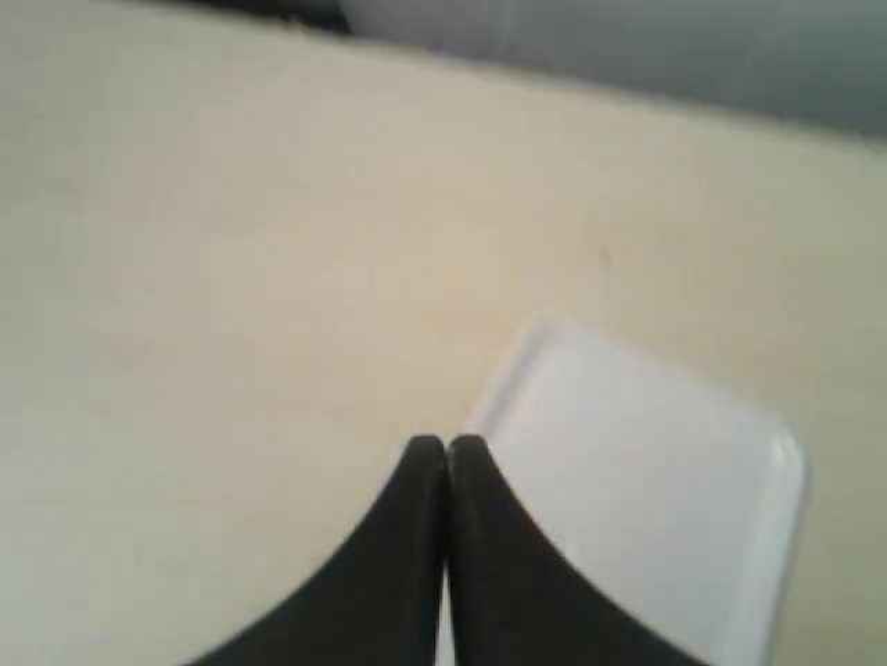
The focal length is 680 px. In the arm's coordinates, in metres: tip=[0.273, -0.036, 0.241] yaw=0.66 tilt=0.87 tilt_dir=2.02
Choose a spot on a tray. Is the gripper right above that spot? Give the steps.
Tray: pixel (652, 473)
Spot straight below the gripper: (318, 597)
Gap right in the picture ≈ 0.193 m
Gap up in the picture ≈ 0.072 m
Picture right, in the arm's axes = (cos(yaw), sin(yaw)) = (cos(0.66), sin(0.66)) = (0.790, 0.613)
Picture up, in the arm's axes = (-sin(yaw), cos(yaw)) = (-0.613, 0.790)
Move = gap right × picture right + gap up × picture up = 0.193 × (0.790, 0.613) + 0.072 × (-0.613, 0.790) = (0.108, 0.175) m
Target = tip + move = (0.273, -0.036) + (0.108, 0.175) = (0.381, 0.139) m
Distance to move = √(0.108² + 0.175²) = 0.206 m
Lined up (within 0.02 m)? 0.206 ≥ 0.02, so no
